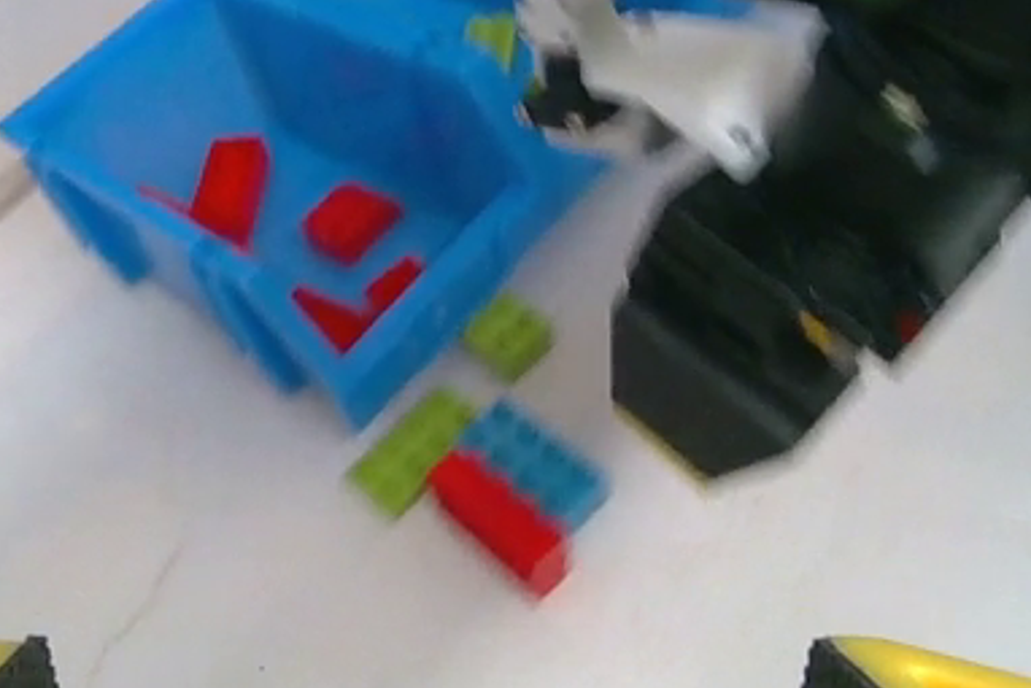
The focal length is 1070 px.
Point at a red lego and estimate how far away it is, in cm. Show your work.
Pixel: (473, 495)
Edge pixels: (440, 463), (562, 577)
Apparent size = √((562 − 440)² + (577 − 463)²) = 167 px
Actual size ≈ 6.8 cm
Distance = focal length × actual size / apparent size = 1070 × 6.8 / 167 = 43.6 cm
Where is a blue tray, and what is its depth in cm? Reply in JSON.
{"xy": [311, 36], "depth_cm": 54.9}
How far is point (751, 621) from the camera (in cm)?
41.0
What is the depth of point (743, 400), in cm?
26.6
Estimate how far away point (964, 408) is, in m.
0.445
